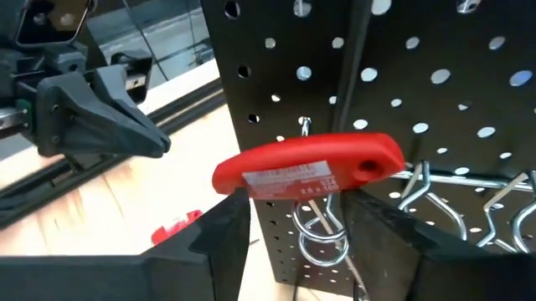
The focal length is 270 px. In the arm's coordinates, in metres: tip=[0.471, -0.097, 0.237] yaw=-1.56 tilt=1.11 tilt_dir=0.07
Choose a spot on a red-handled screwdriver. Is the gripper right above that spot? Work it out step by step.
Red-handled screwdriver: at (310, 170)
Going straight down, the gripper lands at: (299, 197)
Error right in the image ≈ 0.005 m
Error up in the image ≈ -0.003 m
Image right, in the arm's axes = (cos(yaw), sin(yaw)) = (cos(-1.56), sin(-1.56)) = (0.011, -1.000)
Image up, in the arm's axes = (-sin(yaw), cos(yaw)) = (1.000, 0.011)
Move = error right · image right + error up · image up = 0.005 · (0.011, -1.000) + (-0.003) · (1.000, 0.011) = (-0.003, -0.005) m
Target = tip + move = (0.471, -0.097) + (-0.003, -0.005) = (0.468, -0.102) m
Length of the move = √((-0.003)² + (-0.005)²) = 0.006 m
Lined up (within 0.02 m)? 0.006 < 0.02, so yes
